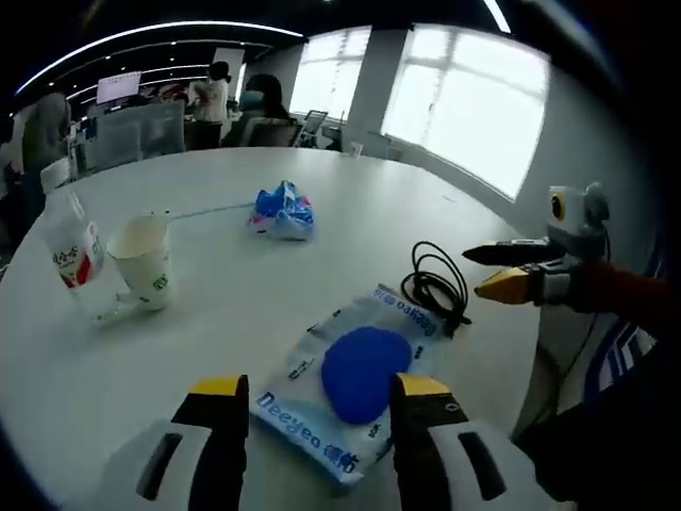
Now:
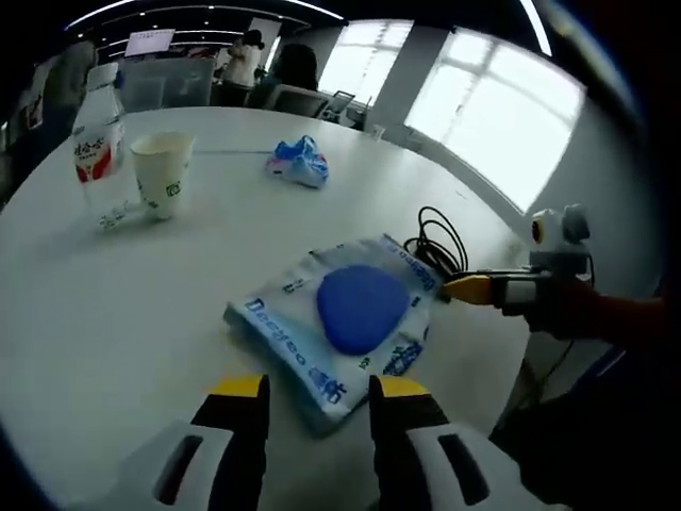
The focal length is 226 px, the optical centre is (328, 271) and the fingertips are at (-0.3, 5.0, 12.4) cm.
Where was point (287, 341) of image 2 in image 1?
[301, 429]
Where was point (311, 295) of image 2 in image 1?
[315, 375]
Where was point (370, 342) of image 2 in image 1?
[378, 406]
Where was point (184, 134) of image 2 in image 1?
[159, 220]
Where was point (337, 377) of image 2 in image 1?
[350, 450]
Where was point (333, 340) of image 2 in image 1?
[342, 414]
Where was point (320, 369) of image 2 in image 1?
[334, 445]
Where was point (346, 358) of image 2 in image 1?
[356, 428]
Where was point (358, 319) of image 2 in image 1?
[363, 389]
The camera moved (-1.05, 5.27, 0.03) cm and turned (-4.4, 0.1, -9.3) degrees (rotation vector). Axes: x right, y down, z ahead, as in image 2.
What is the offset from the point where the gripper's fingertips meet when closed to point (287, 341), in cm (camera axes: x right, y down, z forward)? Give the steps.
In image 1: (301, 429)
Lens distortion: too large to triangulate
Estimated depth ≈ 14.1 cm
Right of the camera ≈ -2.7 cm
Down from the camera ≈ 4.6 cm
Offset = (right, down, depth) - fingertips = (-2.7, 4.6, 14.1) - (-0.3, 5.0, 12.4) = (-2.4, -0.4, 1.7) cm
If I closed now, would that point be between the fingertips? no
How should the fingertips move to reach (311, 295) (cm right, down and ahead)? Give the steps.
In image 1: (315, 375)
Lens distortion: too large to triangulate
Estimated depth ≈ 18.6 cm
Right of the camera = (x - centre x) * depth / focal length = (311 - 328) * 18.6 / 226 = -1.4 cm
Down from the camera = (y - centre y) * depth / focal length = (295 - 271) * 18.6 / 226 = 2.0 cm
Offset = (right, down, depth) - fingertips = (-1.4, 2.0, 18.6) - (-0.3, 5.0, 12.4) = (-1.1, -3.0, 6.2) cm
If I closed now, would that point be between the fingertips? no
